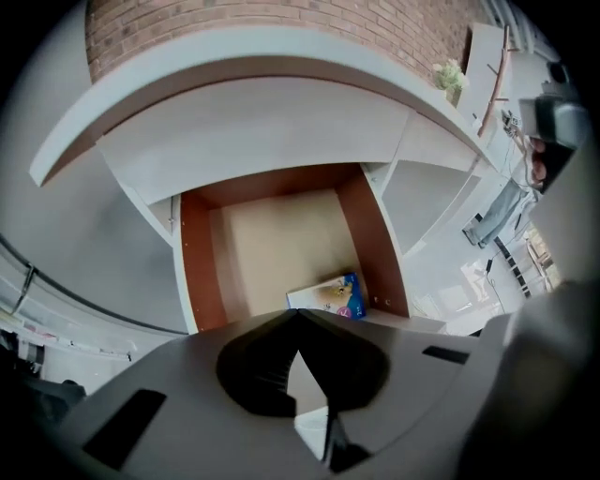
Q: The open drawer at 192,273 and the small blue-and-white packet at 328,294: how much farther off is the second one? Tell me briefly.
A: Roughly 2.8 in.
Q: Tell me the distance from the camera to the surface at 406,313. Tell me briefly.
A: 6.7 in.
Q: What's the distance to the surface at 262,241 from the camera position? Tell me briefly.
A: Looks like 10.0 in.
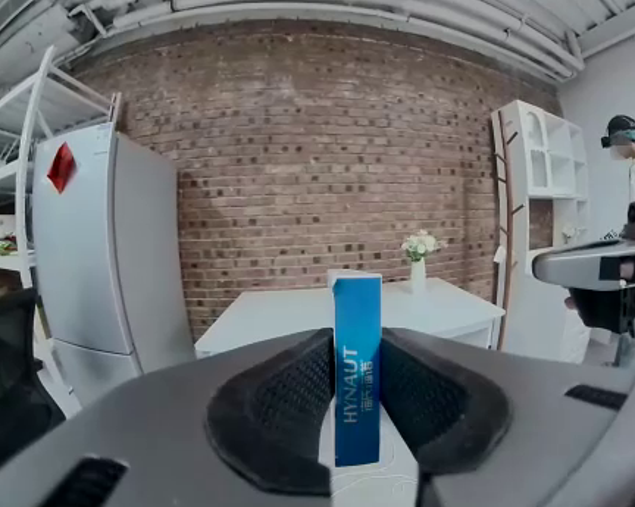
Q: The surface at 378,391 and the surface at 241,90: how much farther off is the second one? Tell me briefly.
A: Roughly 41.5 in.
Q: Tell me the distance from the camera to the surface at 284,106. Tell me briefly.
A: 46.5 in.
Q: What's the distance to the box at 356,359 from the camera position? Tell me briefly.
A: Looks like 4.0 in.
